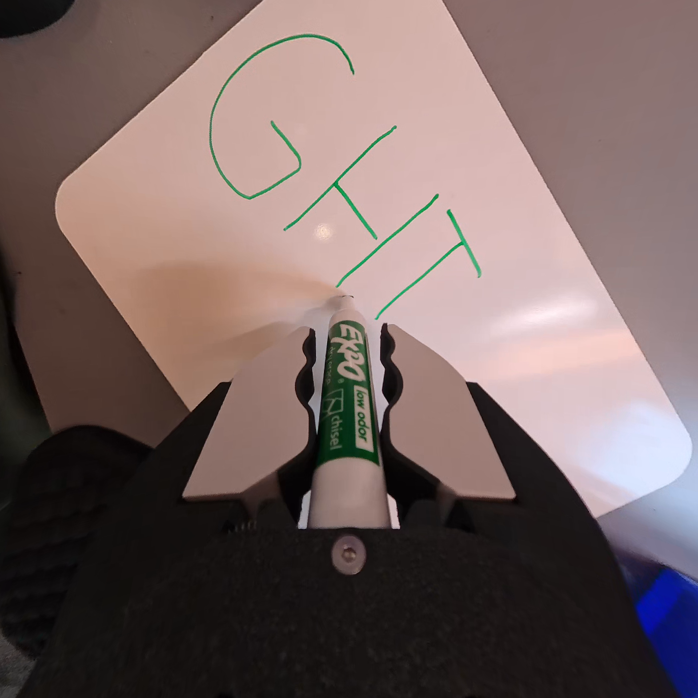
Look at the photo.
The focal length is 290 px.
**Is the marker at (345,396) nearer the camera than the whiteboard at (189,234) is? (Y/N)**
Y

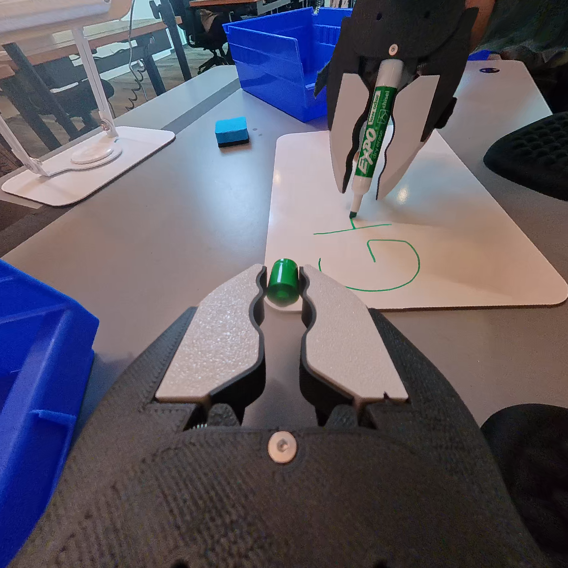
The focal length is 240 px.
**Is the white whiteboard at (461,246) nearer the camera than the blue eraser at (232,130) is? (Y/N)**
Y

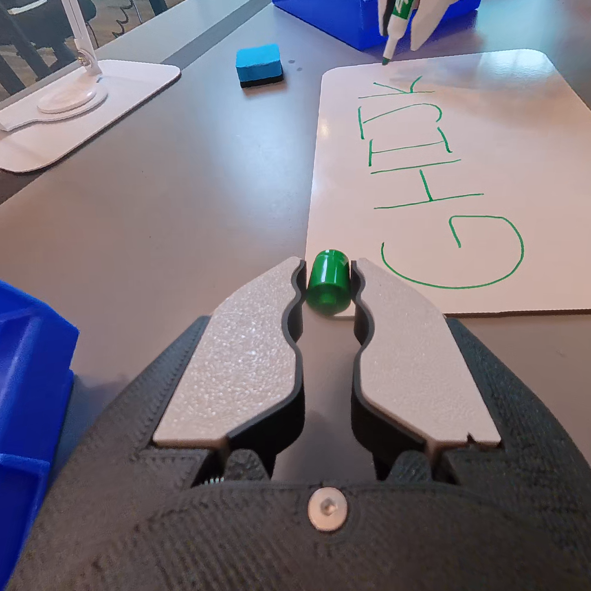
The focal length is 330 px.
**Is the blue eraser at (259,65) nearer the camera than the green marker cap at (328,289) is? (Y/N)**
N

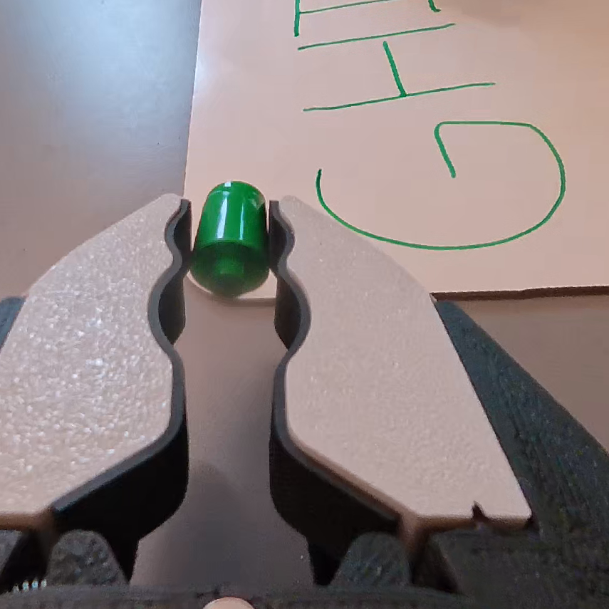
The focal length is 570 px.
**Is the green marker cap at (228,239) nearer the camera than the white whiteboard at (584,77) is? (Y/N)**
Y

